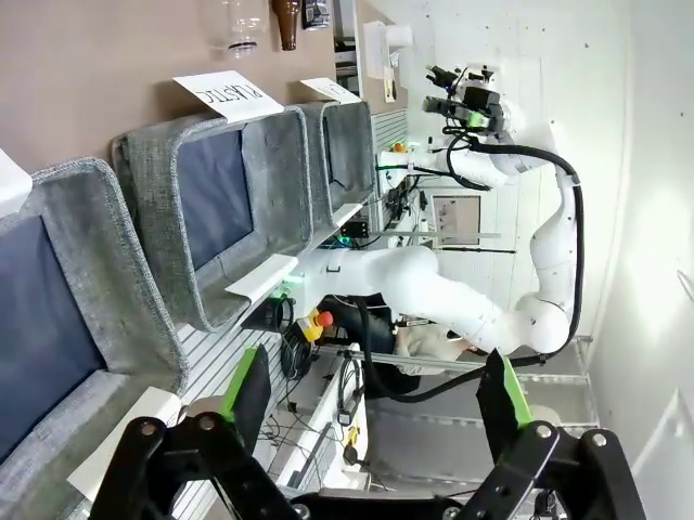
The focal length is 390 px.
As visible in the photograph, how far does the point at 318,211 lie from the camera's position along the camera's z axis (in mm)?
678

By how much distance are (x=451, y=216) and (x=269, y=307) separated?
2181 millimetres

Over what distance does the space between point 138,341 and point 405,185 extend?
2.129m

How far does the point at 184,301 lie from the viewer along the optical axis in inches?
15.05

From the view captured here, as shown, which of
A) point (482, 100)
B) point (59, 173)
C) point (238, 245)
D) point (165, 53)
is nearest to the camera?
point (59, 173)

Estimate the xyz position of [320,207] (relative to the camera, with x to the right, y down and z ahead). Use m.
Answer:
(-0.047, -0.101, 0.676)

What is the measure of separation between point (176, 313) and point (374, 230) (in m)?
1.771

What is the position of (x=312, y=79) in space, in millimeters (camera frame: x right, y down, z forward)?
(-68, -370, 720)

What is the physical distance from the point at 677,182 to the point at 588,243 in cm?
129.2

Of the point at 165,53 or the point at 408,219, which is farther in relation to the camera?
the point at 408,219

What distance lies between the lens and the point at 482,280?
11.602 feet

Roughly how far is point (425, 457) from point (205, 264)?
2857mm

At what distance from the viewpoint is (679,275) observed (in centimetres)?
183.0

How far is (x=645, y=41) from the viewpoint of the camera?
1.976 m

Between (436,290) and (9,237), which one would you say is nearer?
(9,237)

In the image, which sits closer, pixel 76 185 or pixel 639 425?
pixel 76 185

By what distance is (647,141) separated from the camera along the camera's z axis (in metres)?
2.281

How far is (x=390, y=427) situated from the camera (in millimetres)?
3105

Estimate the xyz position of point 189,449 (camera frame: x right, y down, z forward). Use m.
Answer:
(-0.040, 0.046, 0.086)

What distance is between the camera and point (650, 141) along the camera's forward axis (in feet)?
7.355

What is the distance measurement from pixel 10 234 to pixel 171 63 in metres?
0.287

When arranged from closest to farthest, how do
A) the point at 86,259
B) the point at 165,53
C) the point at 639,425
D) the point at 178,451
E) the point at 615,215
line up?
the point at 178,451 → the point at 86,259 → the point at 165,53 → the point at 639,425 → the point at 615,215

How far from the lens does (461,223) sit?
2.784m
